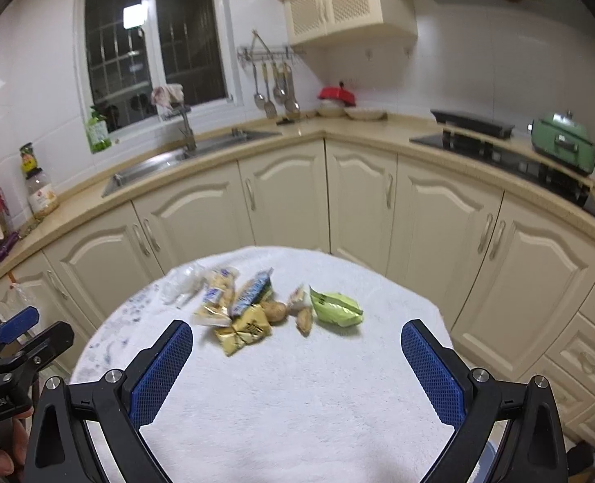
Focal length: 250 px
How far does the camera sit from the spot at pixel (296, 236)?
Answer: About 122.6 centimeters.
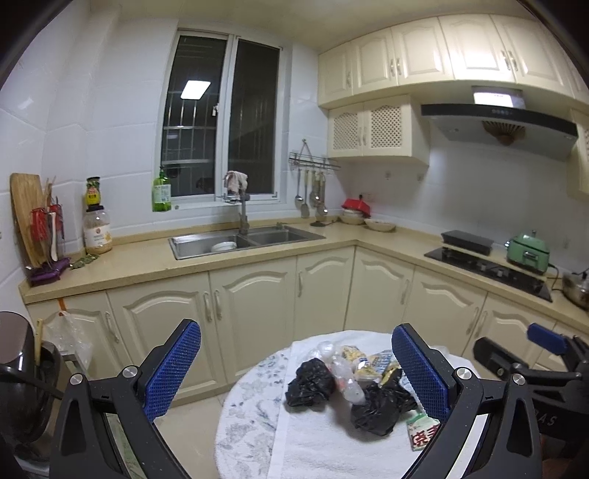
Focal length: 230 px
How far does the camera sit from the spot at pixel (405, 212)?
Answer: About 162.3 centimeters.
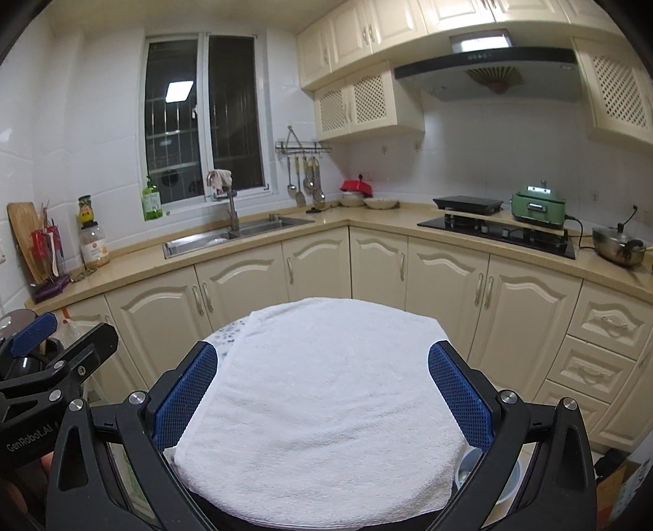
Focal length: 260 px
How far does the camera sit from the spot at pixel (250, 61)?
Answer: About 138.5 centimeters.
